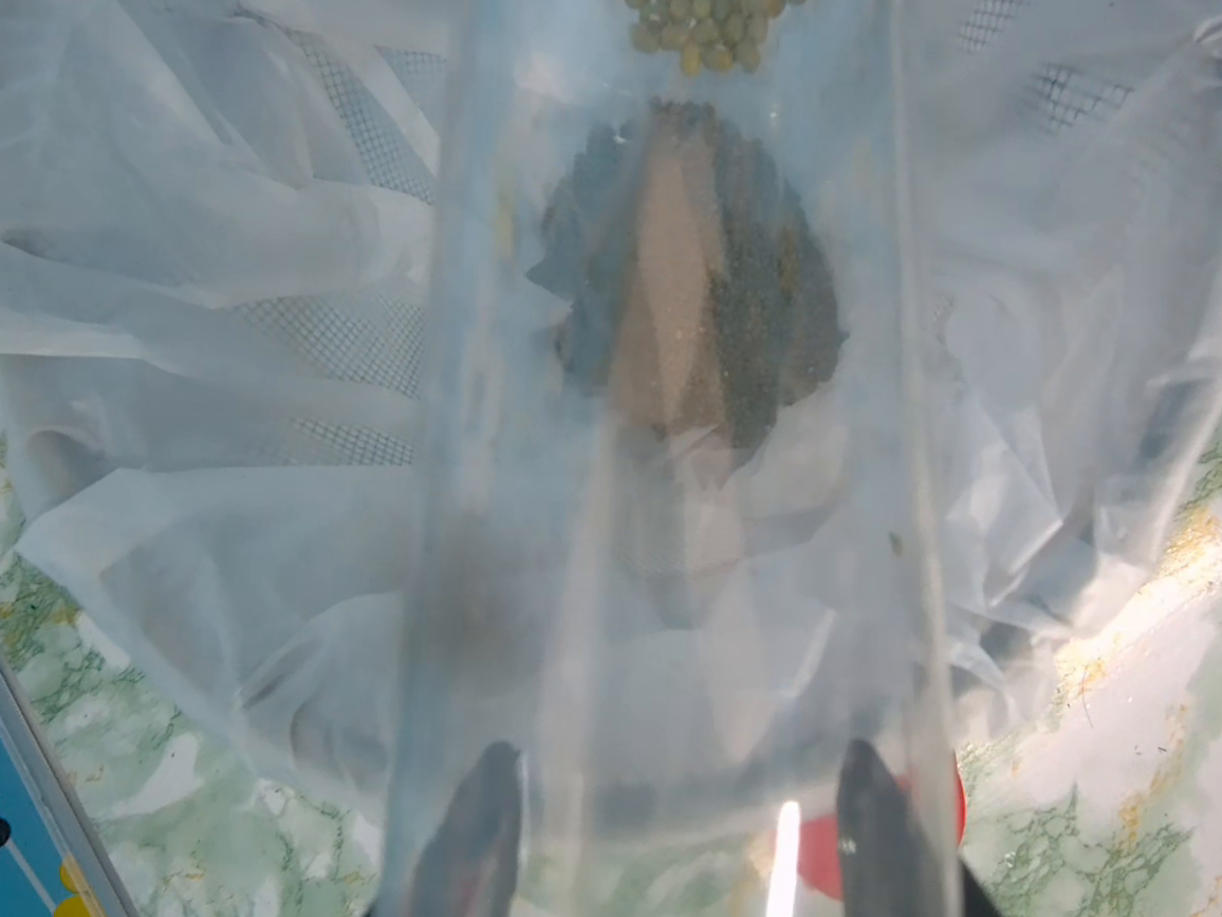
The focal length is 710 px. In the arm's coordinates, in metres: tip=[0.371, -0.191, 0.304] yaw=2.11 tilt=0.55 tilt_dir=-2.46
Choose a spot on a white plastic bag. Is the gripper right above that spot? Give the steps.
White plastic bag: pixel (185, 193)
Where the gripper would land: (714, 519)
Offset right in the picture: about -0.119 m
Offset up in the picture: about 0.097 m
Picture right, in the arm's axes = (cos(yaw), sin(yaw)) = (cos(2.11), sin(2.11)) = (-0.513, 0.858)
Picture up, in the arm's axes = (-sin(yaw), cos(yaw)) = (-0.858, -0.513)
Move = offset right * picture right + offset up * picture up = -0.119 * (-0.513, 0.858) + 0.097 * (-0.858, -0.513) = (-0.022, -0.152) m
New position = tip + move = (0.371, -0.191) + (-0.022, -0.152) = (0.349, -0.343) m
Length of the move = sqrt((-0.022)^2 + (-0.152)^2) = 0.154 m
Lined up (within 0.02 m)? 0.154 >= 0.02, so no
